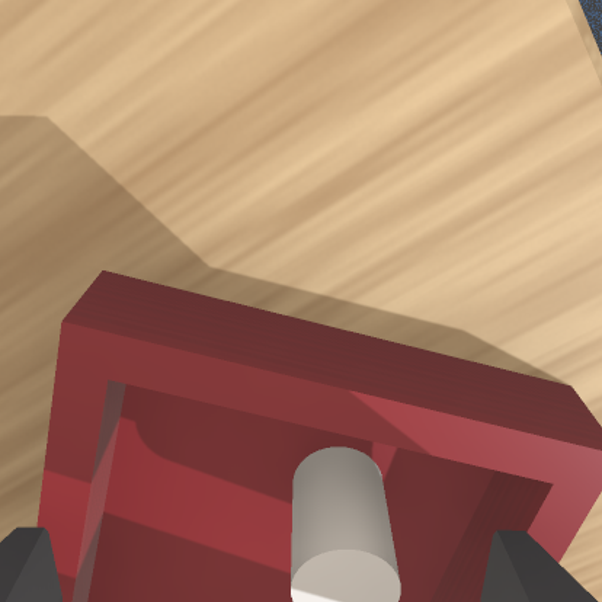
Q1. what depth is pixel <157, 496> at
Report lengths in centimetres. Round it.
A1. 11 centimetres

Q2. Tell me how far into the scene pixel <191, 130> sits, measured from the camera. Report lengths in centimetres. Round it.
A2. 9 centimetres

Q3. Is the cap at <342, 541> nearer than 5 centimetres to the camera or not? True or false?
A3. false

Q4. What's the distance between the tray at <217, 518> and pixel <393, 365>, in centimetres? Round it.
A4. 4 centimetres

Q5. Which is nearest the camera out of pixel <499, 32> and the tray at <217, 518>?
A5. pixel <499, 32>

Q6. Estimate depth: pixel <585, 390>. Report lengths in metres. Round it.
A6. 0.11 metres

